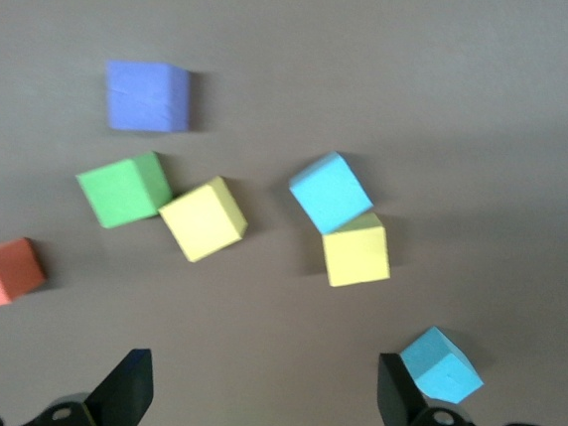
<question>Say the depth of the point at <162, 52>. (Unit: inches)</question>
<answer>approx. 16.1 inches</answer>
<question>Tell me how far it is between the point at <172, 220> and the point at <19, 63>. (Unit: inches)</question>
<answer>approx. 9.3 inches</answer>
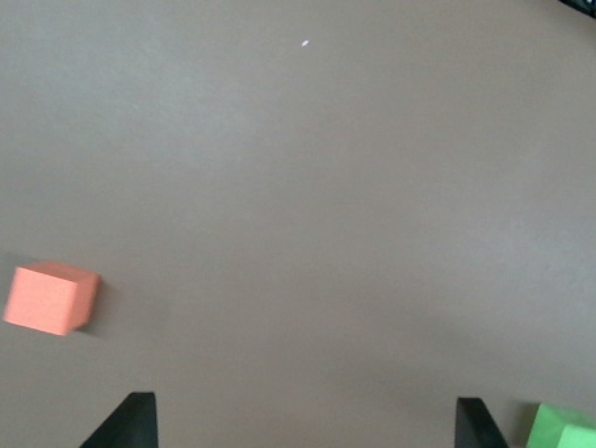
<question>Say the depth of the point at <319, 116>. (Unit: inches)</question>
<answer>approx. 23.5 inches</answer>
<question>Tell me how far it is between the point at <544, 413> and the point at <544, 275>. (Unit: inches)</question>
<answer>approx. 6.8 inches</answer>
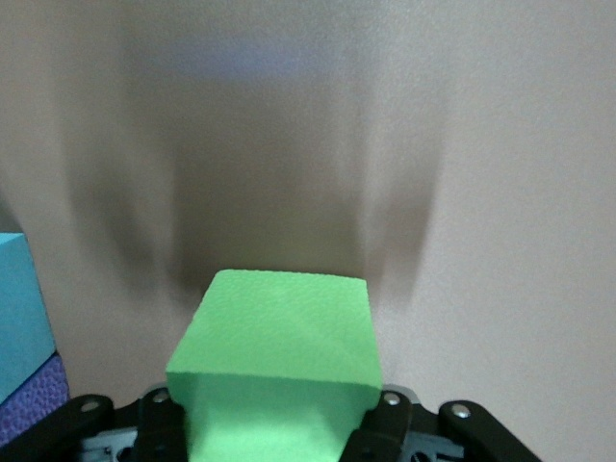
<question>Say the depth of the point at <16, 152>. (Unit: inches)</question>
<answer>approx. 5.6 inches</answer>
<question>Tell me how far it is between the point at <267, 63> and the point at <502, 114>. (Unit: inches)</question>
<answer>approx. 3.4 inches</answer>
